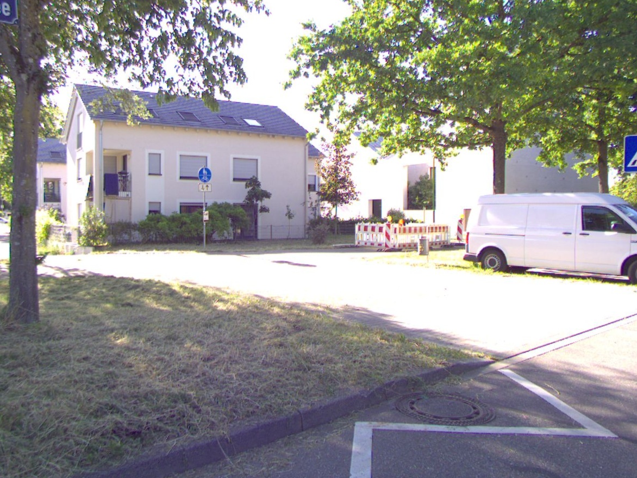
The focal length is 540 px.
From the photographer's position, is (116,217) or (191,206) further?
(191,206)

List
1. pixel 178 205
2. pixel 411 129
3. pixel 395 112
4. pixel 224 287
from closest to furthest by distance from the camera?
pixel 224 287 → pixel 395 112 → pixel 411 129 → pixel 178 205

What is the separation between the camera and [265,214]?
36.0 m

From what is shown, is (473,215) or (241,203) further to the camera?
(241,203)

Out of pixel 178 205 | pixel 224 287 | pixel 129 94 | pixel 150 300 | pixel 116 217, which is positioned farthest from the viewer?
pixel 178 205

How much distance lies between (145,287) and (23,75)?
15.8 feet

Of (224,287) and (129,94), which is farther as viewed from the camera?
(129,94)

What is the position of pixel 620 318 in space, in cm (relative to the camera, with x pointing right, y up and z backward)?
(452, -114, -887)

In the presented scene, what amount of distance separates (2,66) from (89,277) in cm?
630

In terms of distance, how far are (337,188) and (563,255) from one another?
2728 cm

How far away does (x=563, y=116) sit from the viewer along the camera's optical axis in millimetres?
23498

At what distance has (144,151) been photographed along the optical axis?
31.0 m

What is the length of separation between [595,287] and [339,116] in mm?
12385

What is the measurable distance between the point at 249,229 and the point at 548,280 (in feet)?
81.8

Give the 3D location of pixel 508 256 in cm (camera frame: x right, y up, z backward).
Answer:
(494, -44, -1500)

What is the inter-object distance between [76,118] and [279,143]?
13.7m

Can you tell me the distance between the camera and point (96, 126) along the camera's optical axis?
29310 millimetres

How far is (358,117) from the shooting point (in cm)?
2316

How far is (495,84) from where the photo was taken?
14.5 meters

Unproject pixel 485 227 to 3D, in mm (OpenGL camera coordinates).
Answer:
(4483, 314, -15412)

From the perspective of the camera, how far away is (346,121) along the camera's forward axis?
22.1m

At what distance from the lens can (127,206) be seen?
3061 centimetres

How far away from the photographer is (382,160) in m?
57.5
